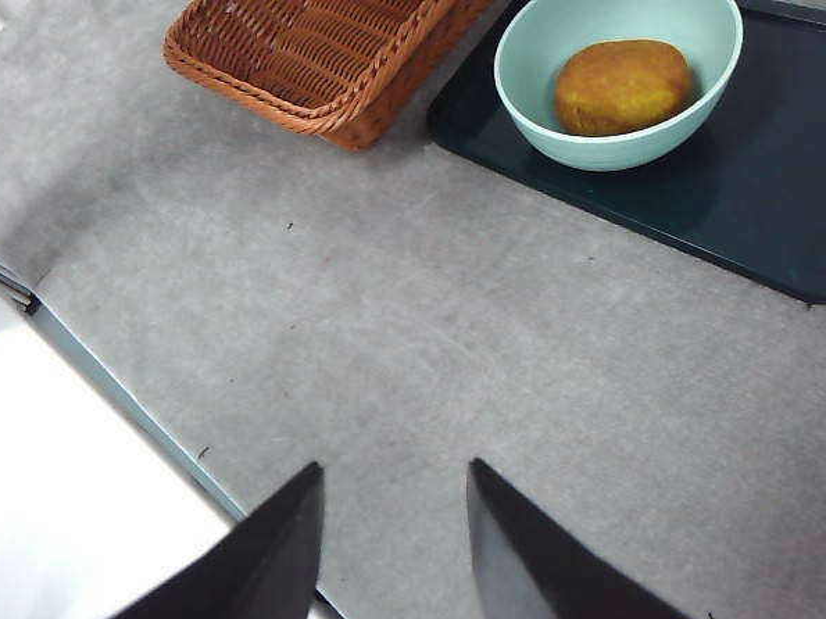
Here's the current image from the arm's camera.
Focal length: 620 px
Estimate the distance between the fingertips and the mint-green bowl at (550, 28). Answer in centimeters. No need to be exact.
34

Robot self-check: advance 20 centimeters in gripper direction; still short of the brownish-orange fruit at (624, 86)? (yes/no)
Yes.

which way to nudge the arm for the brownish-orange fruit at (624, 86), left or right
right

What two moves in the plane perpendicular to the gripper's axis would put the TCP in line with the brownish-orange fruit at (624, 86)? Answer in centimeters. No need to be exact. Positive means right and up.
12, 7

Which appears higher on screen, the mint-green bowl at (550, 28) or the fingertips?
The mint-green bowl at (550, 28).

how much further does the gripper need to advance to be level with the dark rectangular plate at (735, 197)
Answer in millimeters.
226

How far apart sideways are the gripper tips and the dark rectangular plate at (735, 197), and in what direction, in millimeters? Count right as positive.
178

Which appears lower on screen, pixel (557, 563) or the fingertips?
Pixel (557, 563).

